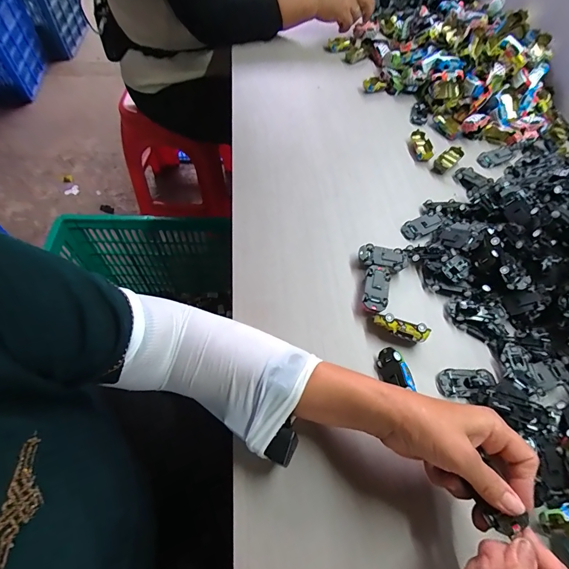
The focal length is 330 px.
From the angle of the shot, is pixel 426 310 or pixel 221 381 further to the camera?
pixel 426 310

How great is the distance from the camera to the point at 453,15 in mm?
635

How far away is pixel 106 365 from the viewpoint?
0.784 ft

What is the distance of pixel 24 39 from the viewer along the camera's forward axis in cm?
149.8

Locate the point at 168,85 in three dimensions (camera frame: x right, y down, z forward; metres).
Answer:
(-0.286, -0.491, 0.824)

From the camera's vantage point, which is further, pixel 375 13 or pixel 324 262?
pixel 375 13

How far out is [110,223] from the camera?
861mm

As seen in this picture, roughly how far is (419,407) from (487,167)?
1.566 feet

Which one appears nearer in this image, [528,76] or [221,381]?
[221,381]

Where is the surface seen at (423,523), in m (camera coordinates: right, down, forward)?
(0.129, 0.223, 0.311)

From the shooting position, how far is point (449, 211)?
1.626 ft

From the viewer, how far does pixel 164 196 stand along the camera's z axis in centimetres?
142.5

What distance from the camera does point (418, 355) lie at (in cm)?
39.1

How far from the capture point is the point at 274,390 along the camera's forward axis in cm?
29.2

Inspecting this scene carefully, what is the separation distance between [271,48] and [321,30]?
0.371ft

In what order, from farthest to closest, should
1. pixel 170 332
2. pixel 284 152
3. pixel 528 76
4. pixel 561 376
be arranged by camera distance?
pixel 528 76
pixel 284 152
pixel 561 376
pixel 170 332

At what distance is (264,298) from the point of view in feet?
1.30

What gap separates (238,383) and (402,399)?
0.14 meters

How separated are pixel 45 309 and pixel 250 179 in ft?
1.19

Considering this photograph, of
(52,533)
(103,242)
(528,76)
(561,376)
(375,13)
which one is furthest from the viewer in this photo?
(103,242)

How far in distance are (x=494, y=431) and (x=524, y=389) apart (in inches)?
4.49

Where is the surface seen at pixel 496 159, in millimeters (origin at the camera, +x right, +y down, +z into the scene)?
(358, -211, 562)

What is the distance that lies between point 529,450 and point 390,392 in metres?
0.12
